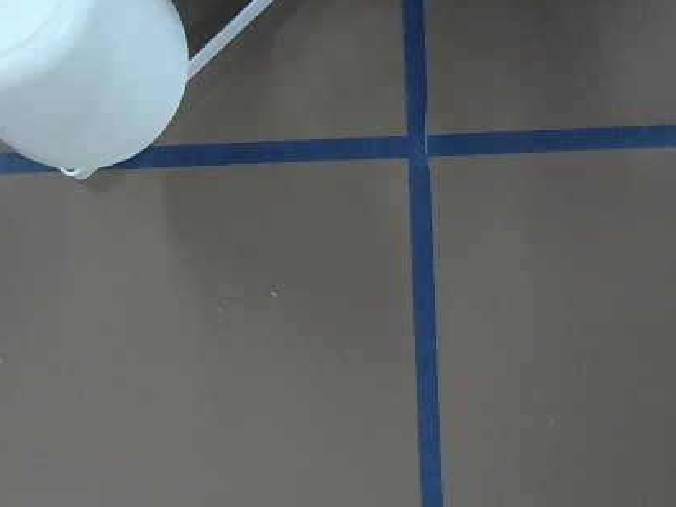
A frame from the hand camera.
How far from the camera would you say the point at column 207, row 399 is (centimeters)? 33.5
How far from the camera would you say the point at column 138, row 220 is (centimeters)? 33.7
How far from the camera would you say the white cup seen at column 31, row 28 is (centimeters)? 17.8
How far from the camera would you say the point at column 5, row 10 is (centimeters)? 17.8
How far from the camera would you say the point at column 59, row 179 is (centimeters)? 33.6
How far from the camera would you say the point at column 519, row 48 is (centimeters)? 34.5
